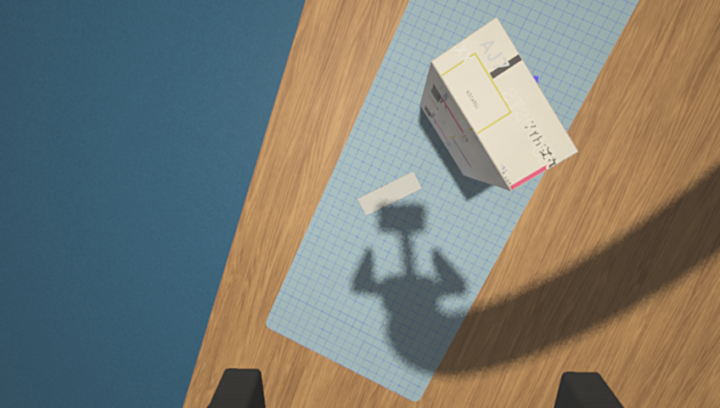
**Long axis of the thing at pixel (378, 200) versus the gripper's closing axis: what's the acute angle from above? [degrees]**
27 degrees

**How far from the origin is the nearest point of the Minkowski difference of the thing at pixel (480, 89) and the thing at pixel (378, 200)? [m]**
0.054 meters

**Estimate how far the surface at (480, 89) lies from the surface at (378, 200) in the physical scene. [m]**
0.267 meters

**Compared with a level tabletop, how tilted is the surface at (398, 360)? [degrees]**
0 degrees

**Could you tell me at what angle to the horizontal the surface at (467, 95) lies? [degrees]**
0 degrees

